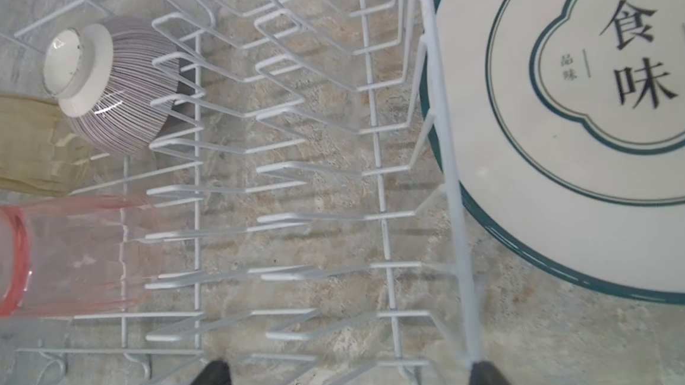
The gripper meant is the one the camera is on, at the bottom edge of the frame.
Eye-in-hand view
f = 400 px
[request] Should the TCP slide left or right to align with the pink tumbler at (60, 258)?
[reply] Confirmed: left.
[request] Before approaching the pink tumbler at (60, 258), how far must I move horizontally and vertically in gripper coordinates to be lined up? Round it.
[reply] You'd move 18 centimeters to the left and 8 centimeters down.
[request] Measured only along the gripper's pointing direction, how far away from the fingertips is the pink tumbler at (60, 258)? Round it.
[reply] Roughly 14 centimeters.
